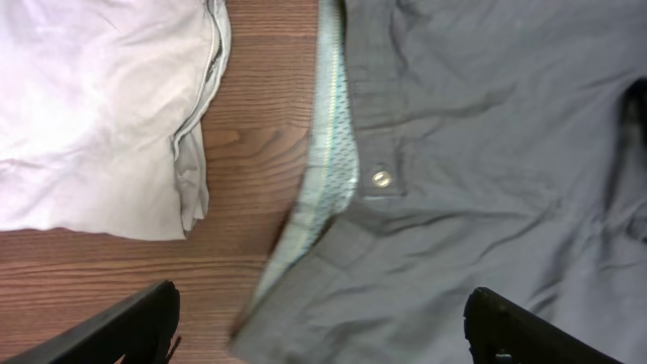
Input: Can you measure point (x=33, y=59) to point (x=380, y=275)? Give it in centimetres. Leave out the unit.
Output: 35.5
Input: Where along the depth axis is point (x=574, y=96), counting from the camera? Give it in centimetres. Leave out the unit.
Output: 34.0
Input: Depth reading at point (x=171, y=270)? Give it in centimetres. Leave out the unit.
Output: 32.1
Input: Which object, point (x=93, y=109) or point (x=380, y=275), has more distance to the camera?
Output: point (x=380, y=275)
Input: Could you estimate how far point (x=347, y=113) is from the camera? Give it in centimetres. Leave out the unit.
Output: 32.5
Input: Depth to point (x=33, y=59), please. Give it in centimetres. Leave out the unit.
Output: 25.6
